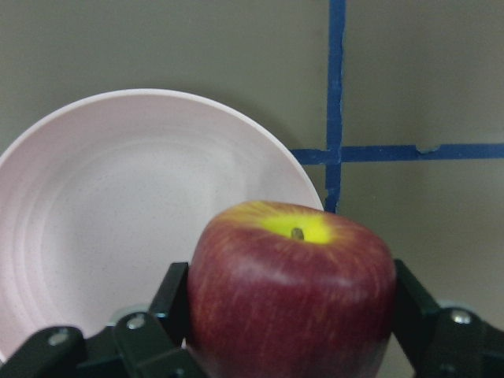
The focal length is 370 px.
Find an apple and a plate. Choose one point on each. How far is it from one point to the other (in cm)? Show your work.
Apple: at (291, 283), depth ≈ 10.3 cm
Plate: at (114, 183), depth ≈ 21.4 cm
Gap across the image ≈ 9.7 cm
Depth gap = 21.4 − 10.3 = 11.1 cm
Distance = √(gap across the image² + depth gap²) = √(9.7² + 11.1²) = 14.7 cm
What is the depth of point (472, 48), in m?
0.23
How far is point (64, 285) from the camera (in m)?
0.22
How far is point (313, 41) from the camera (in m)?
0.22
